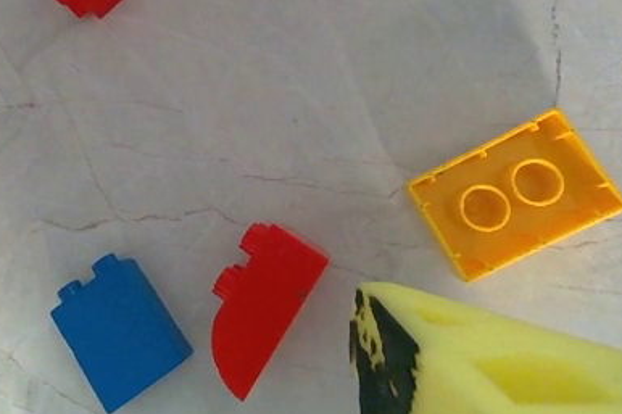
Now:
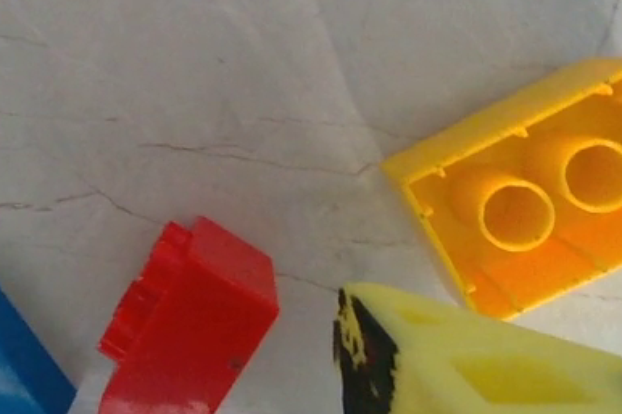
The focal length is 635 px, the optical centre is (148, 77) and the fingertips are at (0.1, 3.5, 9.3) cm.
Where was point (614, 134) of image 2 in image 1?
[544, 155]
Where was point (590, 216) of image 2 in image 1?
[533, 208]
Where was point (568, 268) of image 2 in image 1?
[521, 241]
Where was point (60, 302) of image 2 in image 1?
[184, 284]
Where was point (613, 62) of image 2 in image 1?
[542, 112]
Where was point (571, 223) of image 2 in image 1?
[521, 212]
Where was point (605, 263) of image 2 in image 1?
[545, 238]
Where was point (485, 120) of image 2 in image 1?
[464, 151]
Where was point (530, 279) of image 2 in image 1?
[497, 249]
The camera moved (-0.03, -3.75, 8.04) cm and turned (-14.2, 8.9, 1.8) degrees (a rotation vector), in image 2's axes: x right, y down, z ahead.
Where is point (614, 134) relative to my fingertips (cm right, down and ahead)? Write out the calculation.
In image 1: (544, 155)
Lens distortion: small
Without the rotation = (544, 155) rotated by (14.2, -8.9, -1.8) degrees = (418, -14)
Disparity in x = 418 - 614 = -196 px
Pixels from centre = 418 - 148 = 270 px
Depth = (focal length · move right - pixels from centre · move ahead) / disparity = (635 · (-0.03) - 270 · 8.04) / (-196) = (-19.05 - 2170.8) / (-196) = -2189.85 / (-196) = 11.2 cm
Right of the camera = (x - centre x) · depth / focal length = (614 - 148) · 11.2 / 635 = 8.2 cm
Down from the camera = (y - centre y) · depth / focal length = (134 - 77) · 11.2 / 635 = 1.0 cm
From the fingertips = (right, down, depth) - fingertips = (8.2, 1.0, 11.2) - (0.1, 3.5, 9.3) = (8.1, -2.5, 1.9) cm
Between the fingers? no
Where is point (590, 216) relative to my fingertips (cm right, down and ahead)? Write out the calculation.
In image 1: (533, 208)
Lens distortion: small
Without the rotation = (533, 208) rotated by (14.2, -8.9, -1.8) degrees = (405, 35)
Disparity in x = 405 - 590 = -185 px
Pixels from centre = 405 - 148 = 257 px
Depth = (focal length · move right - pixels from centre · move ahead) / disparity = (635 · (-0.03) - 257 · 8.04) / (-185) = (-19.05 - 2066.28) / (-185) = -2085.33 / (-185) = 11.3 cm
Right of the camera = (x - centre x) · depth / focal length = (590 - 148) · 11.3 / 635 = 7.9 cm
Down from the camera = (y - centre y) · depth / focal length = (216 - 77) · 11.3 / 635 = 2.5 cm
From the fingertips = (right, down, depth) - fingertips = (7.9, 2.5, 11.3) - (0.1, 3.5, 9.3) = (7.8, -1.0, 2.0) cm
Between the fingers? no
